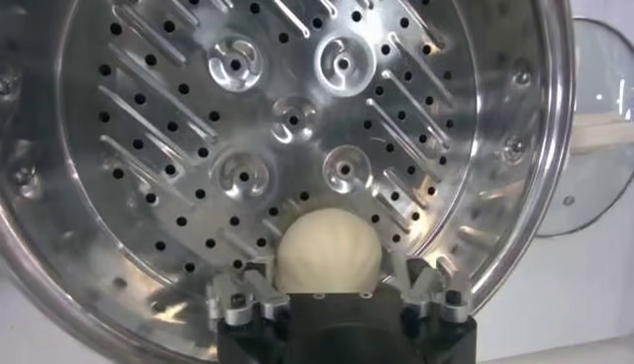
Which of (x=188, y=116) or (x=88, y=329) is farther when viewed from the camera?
(x=188, y=116)

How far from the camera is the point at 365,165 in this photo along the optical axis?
23.0 centimetres

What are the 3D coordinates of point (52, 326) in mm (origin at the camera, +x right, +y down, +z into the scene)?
(-289, 150, 349)

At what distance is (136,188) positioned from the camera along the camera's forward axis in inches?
7.97

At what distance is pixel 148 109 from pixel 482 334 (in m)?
0.51

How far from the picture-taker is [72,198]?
182 millimetres

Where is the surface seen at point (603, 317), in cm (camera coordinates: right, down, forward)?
(44.7, 20.3, 51.0)

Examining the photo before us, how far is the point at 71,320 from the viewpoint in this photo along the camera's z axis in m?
0.15

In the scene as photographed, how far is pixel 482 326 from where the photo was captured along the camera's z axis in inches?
18.26

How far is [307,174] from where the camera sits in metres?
0.22

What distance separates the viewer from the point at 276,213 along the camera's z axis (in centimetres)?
22.7

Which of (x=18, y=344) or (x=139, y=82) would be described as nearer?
(x=139, y=82)

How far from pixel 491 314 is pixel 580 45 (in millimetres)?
373

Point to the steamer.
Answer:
[516, 148]

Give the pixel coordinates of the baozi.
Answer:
(329, 254)

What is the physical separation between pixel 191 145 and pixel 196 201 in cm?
3.6

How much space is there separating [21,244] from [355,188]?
0.18 metres

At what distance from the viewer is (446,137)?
23.4 cm

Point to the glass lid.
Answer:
(593,138)

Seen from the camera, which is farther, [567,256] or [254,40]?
[567,256]
